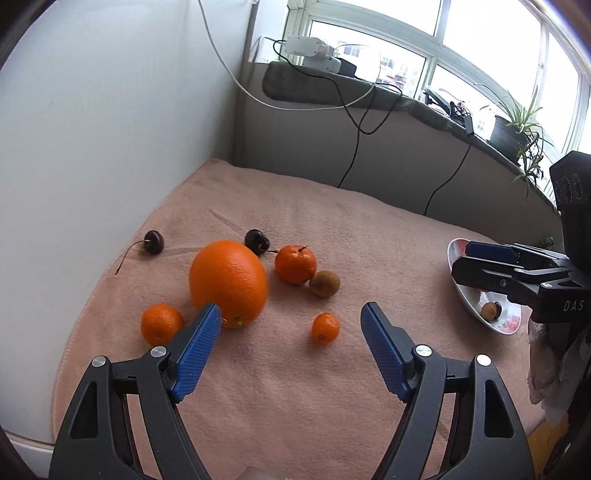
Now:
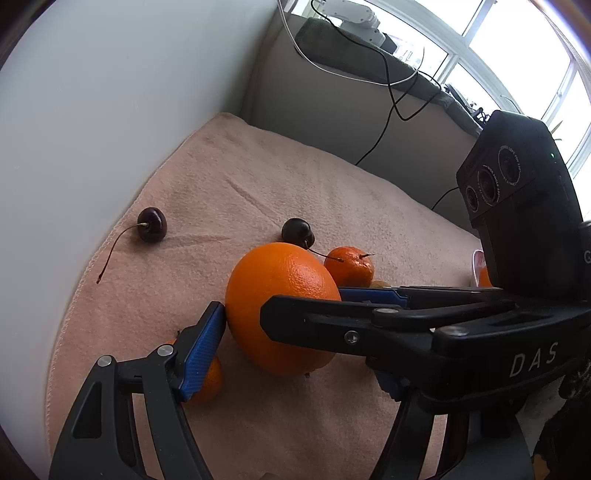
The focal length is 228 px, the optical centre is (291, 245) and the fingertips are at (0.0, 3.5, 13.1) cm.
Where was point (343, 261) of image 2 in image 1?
[284, 254]
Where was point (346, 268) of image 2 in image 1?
[284, 259]
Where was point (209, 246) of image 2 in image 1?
[192, 254]
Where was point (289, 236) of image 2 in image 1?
[247, 242]
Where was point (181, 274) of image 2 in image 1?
[171, 272]
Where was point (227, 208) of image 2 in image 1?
[207, 229]
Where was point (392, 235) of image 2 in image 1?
[354, 236]
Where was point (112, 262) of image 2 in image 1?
[126, 265]
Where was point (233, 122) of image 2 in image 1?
[218, 165]
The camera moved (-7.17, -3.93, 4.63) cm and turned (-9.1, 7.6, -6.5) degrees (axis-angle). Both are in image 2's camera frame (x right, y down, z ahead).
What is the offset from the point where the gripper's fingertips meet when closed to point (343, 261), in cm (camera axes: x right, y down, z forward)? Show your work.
Same point in image 1: (284, 254)
Lens distortion: small
Without the rotation = (284, 254) rotated by (9.1, -7.6, 6.5) degrees = (254, 215)
Parallax in x = 254 - 343 = -89 px
Pixels from centre = 254 - 291 = -37 px
Depth = (focal length * move right - pixels from centre * move ahead) / parallax = (228 * (-7.17) - (-37) * 4.63) / (-89) = (-1634.76 - (-171.31)) / (-89) = -1463.45 / (-89) = 16.4 cm
Right of the camera = (x - centre x) * depth / focal length = (343 - 291) * 16.4 / 228 = 3.7 cm
Down from the camera = (y - centre y) * depth / focal length = (261 - 245) * 16.4 / 228 = 1.2 cm
From the fingertips = (right, down, depth) - fingertips = (3.7, 1.2, 16.4) - (0.0, 3.5, 13.1) = (3.7, -2.3, 3.3) cm
Between the fingers? no
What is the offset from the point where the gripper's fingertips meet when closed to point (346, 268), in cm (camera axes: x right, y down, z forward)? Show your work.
Same point in image 1: (284, 259)
Lens distortion: small
Without the rotation = (284, 259) rotated by (9.1, -7.6, 6.5) degrees = (254, 220)
Parallax in x = 254 - 346 = -92 px
Pixels from centre = 254 - 291 = -37 px
Depth = (focal length * move right - pixels from centre * move ahead) / parallax = (228 * (-7.17) - (-37) * 4.63) / (-92) = (-1634.76 - (-171.31)) / (-92) = -1463.45 / (-92) = 15.9 cm
Right of the camera: about 4.0 cm
Down from the camera: about 1.6 cm
From the fingertips = (right, down, depth) - fingertips = (4.0, 1.6, 15.9) - (0.0, 3.5, 13.1) = (4.0, -1.9, 2.8) cm
Between the fingers? no
